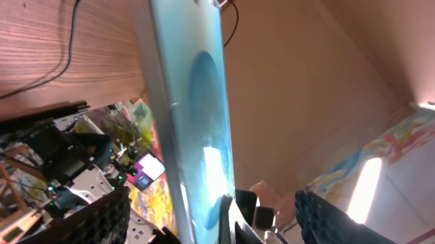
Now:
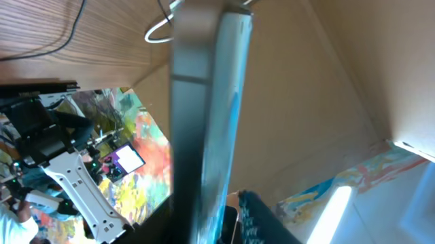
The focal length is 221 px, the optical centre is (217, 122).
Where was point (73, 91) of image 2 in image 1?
[85, 111]
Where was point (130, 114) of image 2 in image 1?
[145, 124]
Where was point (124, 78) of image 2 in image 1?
[130, 89]
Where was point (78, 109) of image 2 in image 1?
[96, 127]
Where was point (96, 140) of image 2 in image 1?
[119, 154]
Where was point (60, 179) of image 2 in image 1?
[86, 195]
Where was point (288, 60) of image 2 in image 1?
[289, 40]
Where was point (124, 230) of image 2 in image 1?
[154, 235]
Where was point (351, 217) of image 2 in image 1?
[385, 189]
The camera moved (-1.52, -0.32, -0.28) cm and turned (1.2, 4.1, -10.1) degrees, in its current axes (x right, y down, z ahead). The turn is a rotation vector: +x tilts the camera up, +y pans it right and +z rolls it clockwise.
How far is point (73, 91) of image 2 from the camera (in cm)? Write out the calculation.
Same point in image 1: (85, 111)
Lens distortion: small
With the camera's turn undone = (85, 111) rotated by (-1.2, -4.1, 10.1) degrees = (67, 90)
Parallax in x = 67 - 73 = -6 px, too small to triangulate
Depth by eye ≈ 56.6 cm
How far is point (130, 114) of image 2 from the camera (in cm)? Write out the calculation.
Same point in image 1: (145, 124)
Lens distortion: small
With the camera's turn undone = (145, 124) rotated by (-1.2, -4.1, 10.1) degrees = (128, 114)
Parallax in x = 128 - 130 = -2 px, too small to triangulate
Depth by eye ≈ 245.2 cm
